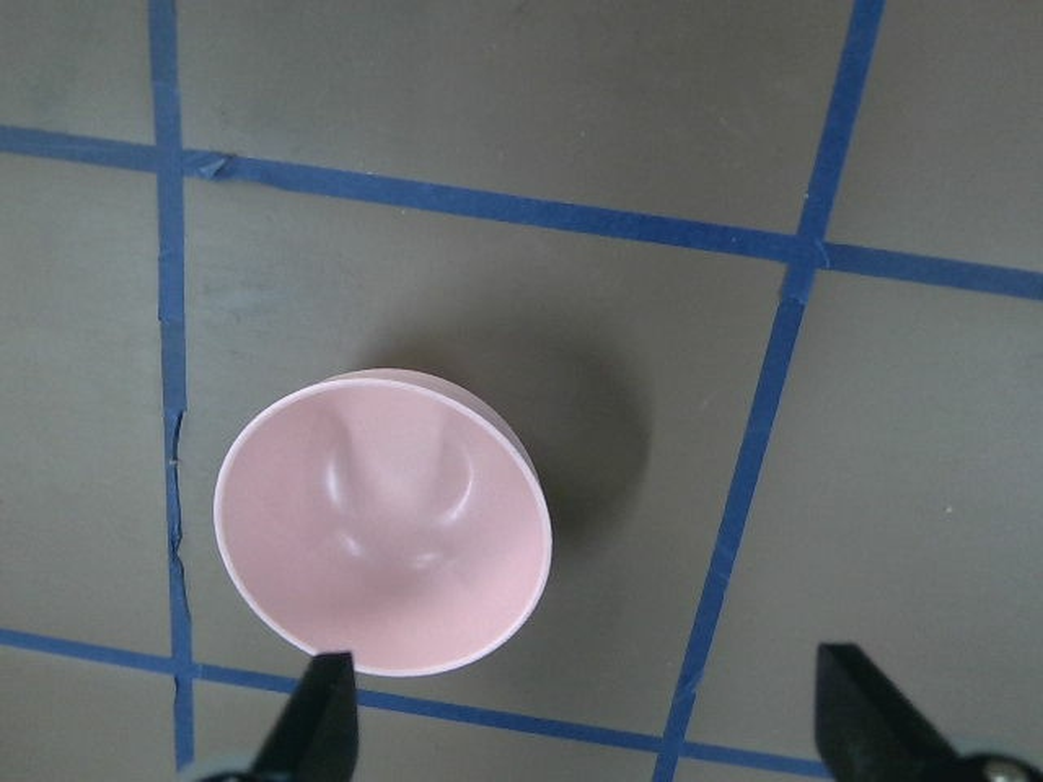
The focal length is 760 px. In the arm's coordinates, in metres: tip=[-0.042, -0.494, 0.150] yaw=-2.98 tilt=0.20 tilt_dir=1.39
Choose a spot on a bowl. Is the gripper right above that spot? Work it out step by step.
Bowl: pixel (382, 522)
Where the gripper would land: (582, 428)
Gap right in the picture ≈ -0.085 m
Gap up in the picture ≈ -0.042 m
Picture right, in the arm's axes = (cos(yaw), sin(yaw)) = (cos(-2.98), sin(-2.98)) = (-0.987, -0.161)
Picture up, in the arm's axes = (-sin(yaw), cos(yaw)) = (0.161, -0.987)
Move = gap right × picture right + gap up × picture up = -0.085 × (-0.987, -0.161) + (-0.042) × (0.161, -0.987) = (0.077, 0.055) m
Goal = tip + move = (-0.042, -0.494) + (0.077, 0.055) = (0.035, -0.439) m
Distance to move = √(0.077² + 0.055²) = 0.095 m
Lined up (within 0.02 m)? 0.095 ≥ 0.02, so no
